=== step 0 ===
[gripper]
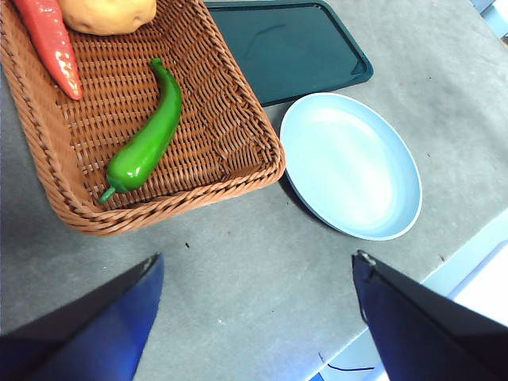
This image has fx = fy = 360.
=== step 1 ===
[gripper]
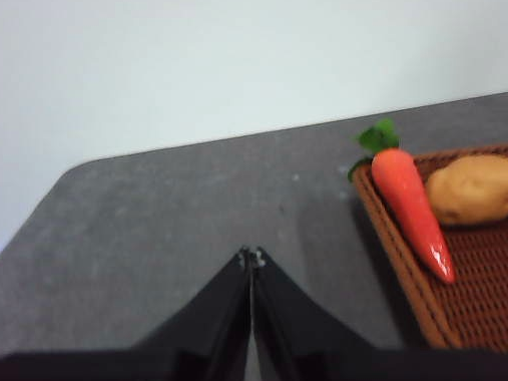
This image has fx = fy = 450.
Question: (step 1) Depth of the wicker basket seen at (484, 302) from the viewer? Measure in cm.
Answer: ~34.6 centimeters

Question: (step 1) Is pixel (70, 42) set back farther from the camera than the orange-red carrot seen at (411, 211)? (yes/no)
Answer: yes

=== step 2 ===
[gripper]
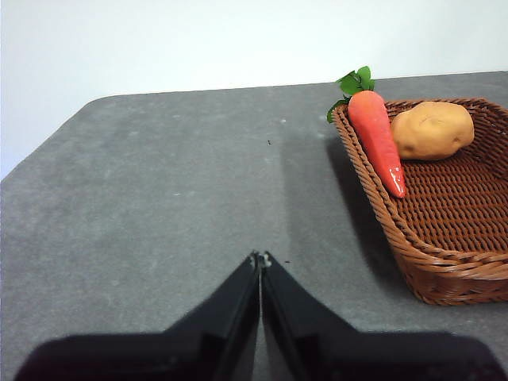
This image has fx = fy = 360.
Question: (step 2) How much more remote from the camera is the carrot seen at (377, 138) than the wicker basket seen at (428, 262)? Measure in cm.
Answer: ~16.3 centimeters

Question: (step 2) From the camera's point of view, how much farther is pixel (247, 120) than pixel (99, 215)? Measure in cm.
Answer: ~20.7 centimeters

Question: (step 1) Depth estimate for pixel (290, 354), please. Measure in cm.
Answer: ~7.7 centimeters

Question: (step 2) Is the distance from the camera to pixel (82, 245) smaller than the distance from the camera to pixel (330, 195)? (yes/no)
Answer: yes

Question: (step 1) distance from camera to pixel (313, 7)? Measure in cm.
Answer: ~66.9 centimeters

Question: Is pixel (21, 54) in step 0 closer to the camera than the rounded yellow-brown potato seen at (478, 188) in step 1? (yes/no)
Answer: yes

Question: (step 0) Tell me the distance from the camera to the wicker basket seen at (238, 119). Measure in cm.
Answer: ~35.7 centimeters

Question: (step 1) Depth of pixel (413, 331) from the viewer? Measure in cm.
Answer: ~34.3 centimeters

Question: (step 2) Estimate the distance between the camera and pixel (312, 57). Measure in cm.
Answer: ~69.3 centimeters

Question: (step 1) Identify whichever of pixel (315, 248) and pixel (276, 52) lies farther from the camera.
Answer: pixel (276, 52)

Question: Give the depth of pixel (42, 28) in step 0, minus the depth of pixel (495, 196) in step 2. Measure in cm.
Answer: -4.8 centimeters

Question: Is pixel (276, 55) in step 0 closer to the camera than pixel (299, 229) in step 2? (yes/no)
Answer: no

